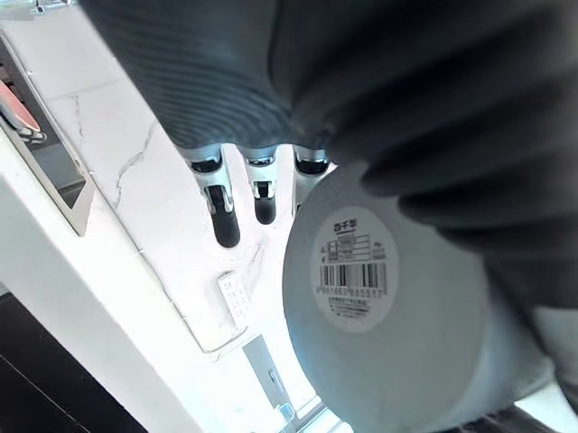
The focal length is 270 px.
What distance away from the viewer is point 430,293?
2.71 inches

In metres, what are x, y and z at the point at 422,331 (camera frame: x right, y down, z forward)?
(0.031, 0.026, 0.067)

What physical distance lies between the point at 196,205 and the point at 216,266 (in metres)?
0.206

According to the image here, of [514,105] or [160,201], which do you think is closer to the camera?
[514,105]

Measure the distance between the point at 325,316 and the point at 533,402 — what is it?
0.067m

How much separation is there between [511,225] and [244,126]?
7.1cm

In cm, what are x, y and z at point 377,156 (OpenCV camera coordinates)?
(1.6, -1.3, 5.2)

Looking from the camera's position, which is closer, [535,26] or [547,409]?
[535,26]

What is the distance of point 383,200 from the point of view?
73 mm

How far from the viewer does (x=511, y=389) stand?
61 mm

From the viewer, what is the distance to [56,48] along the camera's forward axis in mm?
500

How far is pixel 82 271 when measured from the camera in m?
0.179

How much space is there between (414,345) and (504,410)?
0.049 m

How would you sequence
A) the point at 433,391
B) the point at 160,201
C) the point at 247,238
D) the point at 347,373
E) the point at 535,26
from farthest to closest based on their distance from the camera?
the point at 247,238 → the point at 160,201 → the point at 347,373 → the point at 433,391 → the point at 535,26

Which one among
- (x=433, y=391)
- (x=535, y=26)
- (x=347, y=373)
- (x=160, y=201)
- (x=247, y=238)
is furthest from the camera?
(x=247, y=238)

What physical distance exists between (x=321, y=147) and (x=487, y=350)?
0.202ft

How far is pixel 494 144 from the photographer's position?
0.044 meters

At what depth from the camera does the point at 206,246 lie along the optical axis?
31.44 inches

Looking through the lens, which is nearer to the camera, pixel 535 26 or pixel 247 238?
pixel 535 26

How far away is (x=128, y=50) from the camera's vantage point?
6.1cm

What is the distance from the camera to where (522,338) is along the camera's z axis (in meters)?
0.064

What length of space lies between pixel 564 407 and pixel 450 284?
58mm

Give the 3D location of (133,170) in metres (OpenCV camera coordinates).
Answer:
(-0.375, -0.123, 0.635)
